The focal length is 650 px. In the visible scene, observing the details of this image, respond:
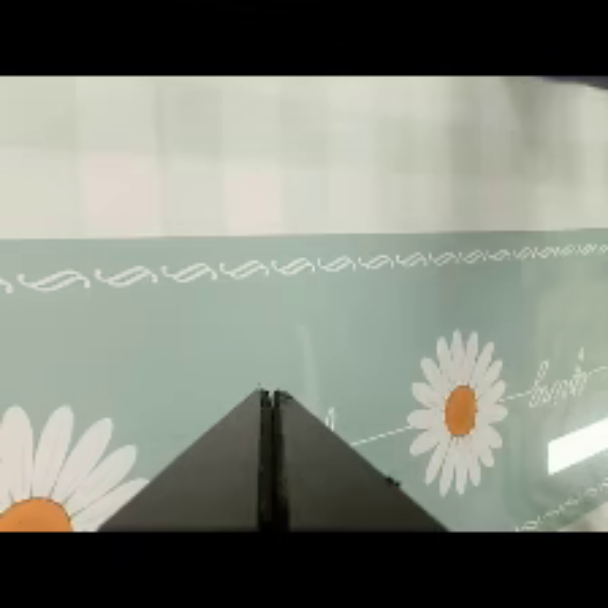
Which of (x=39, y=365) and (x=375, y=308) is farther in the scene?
(x=375, y=308)

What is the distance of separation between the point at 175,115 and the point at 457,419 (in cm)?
29.0

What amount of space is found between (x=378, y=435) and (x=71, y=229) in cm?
23.2

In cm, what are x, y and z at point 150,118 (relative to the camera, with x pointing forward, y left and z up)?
(31.6, 6.4, 9.5)

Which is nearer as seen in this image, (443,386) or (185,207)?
(185,207)

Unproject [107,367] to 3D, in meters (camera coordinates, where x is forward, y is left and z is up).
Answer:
(0.305, 0.083, -0.025)

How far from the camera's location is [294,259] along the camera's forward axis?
37.4 centimetres

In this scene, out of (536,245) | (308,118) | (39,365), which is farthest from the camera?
(536,245)

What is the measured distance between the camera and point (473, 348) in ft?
1.578

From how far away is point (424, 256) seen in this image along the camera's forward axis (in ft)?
1.460

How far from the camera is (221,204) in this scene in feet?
1.124

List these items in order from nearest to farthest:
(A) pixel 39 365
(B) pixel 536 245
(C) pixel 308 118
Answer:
(A) pixel 39 365 → (C) pixel 308 118 → (B) pixel 536 245

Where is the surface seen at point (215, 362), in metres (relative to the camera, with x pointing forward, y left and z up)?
(0.343, 0.035, -0.025)

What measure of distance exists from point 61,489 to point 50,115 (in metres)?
0.167

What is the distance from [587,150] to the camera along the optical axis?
0.578m

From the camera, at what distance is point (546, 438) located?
546 millimetres

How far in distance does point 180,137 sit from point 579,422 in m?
0.444

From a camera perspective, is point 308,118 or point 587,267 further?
point 587,267

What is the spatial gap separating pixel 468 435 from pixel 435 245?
0.143 meters

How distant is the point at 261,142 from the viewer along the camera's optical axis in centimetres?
35.8

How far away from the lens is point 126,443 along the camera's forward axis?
312mm

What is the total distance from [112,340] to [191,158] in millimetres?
100

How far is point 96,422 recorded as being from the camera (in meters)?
0.303
